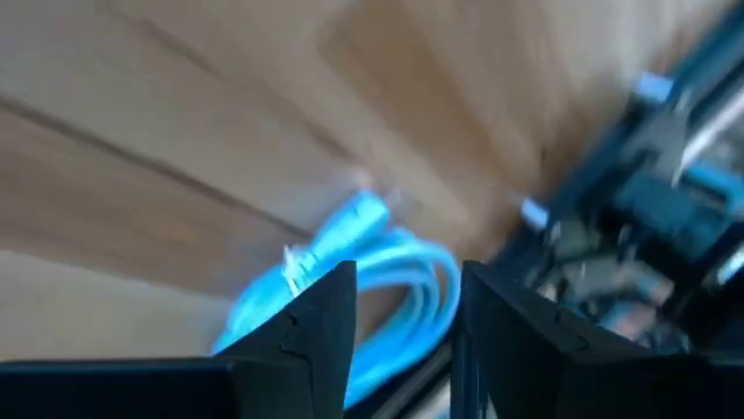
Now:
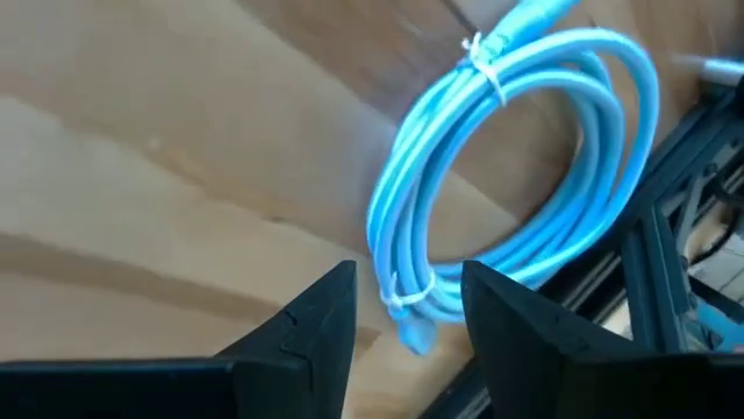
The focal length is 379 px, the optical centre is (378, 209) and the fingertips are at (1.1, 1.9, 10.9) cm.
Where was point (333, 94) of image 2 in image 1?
[149, 296]
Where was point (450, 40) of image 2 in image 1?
[274, 241]
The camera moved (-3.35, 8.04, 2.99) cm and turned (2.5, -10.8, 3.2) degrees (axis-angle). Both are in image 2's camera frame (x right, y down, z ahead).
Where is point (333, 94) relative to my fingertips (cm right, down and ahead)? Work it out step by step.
In image 1: (149, 296)
Lens distortion: small
Corrected for the turn = (149, 296) rotated by (-2.5, 10.8, -3.2) degrees = (241, 315)
Shift in y = 315 - 94 = 221 px
Pixels from centre = 315 - 209 = 106 px
Depth = (focal length * move down - pixels from centre * move ahead) / shift = (379 * 8.04 - 106 * 2.99) / 221 = (3047.16 - 316.94) / 221 = 2730.22 / 221 = 12.4 cm
Right of the camera = (x - centre x) * depth / focal length = (333 - 378) * 12.4 / 379 = -1.5 cm
Down from the camera = (y - centre y) * depth / focal length = (94 - 209) * 12.4 / 379 = -3.8 cm
From the fingertips = (right, down, depth) - fingertips = (-1.5, -3.8, 12.4) - (1.1, 1.9, 10.9) = (-2.6, -5.7, 1.5) cm
Is that point where the fingertips would close? no
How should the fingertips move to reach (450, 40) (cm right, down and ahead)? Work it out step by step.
In image 1: (274, 241)
Lens distortion: small
Corrected for the turn = (274, 241) rotated by (-2.5, 10.8, -3.2) degrees = (350, 260)
Shift in y = 260 - 40 = 220 px
Pixels from centre = 260 - 209 = 51 px
Depth = (focal length * move down - pixels from centre * move ahead) / shift = (379 * 8.04 - 51 * 2.99) / 220 = (3047.16 - 152.49) / 220 = 2894.67 / 220 = 13.2 cm
Right of the camera = (x - centre x) * depth / focal length = (450 - 378) * 13.2 / 379 = 2.5 cm
Down from the camera = (y - centre y) * depth / focal length = (40 - 209) * 13.2 / 379 = -5.9 cm
From the fingertips = (right, down, depth) - fingertips = (2.5, -5.9, 13.2) - (1.1, 1.9, 10.9) = (1.4, -7.8, 2.3) cm
Is that point where the fingertips would close? no
